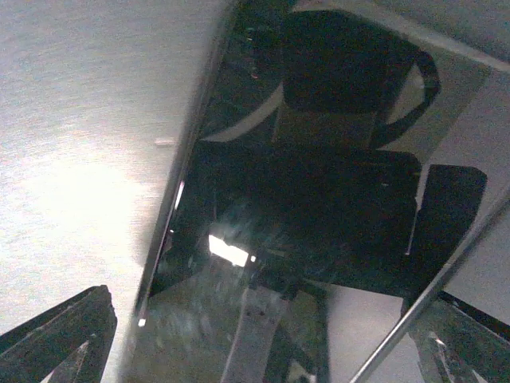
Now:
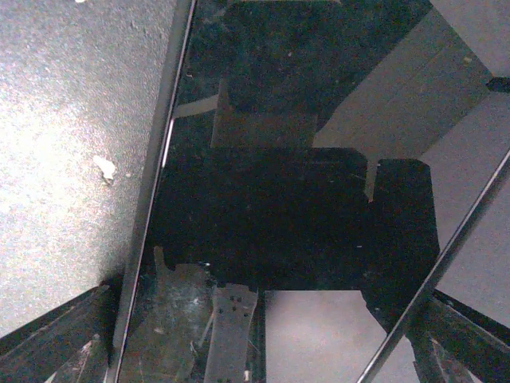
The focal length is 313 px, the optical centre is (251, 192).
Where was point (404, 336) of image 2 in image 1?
on the gripper
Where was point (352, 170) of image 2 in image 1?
moved
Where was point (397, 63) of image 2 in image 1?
out of view
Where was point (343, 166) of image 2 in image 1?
moved
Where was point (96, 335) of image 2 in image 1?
on the gripper
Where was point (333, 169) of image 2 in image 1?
moved
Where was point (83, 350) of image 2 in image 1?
on the gripper
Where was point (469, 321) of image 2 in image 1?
on the gripper
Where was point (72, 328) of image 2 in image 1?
on the gripper
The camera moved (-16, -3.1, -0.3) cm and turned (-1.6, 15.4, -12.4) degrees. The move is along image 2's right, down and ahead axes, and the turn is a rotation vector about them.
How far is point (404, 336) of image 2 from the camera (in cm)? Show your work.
In image 1: it moves with the camera, so can't triangulate
Depth: about 8.8 cm
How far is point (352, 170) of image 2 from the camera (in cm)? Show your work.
In image 1: it moved, so can't triangulate
Depth: about 7.9 cm
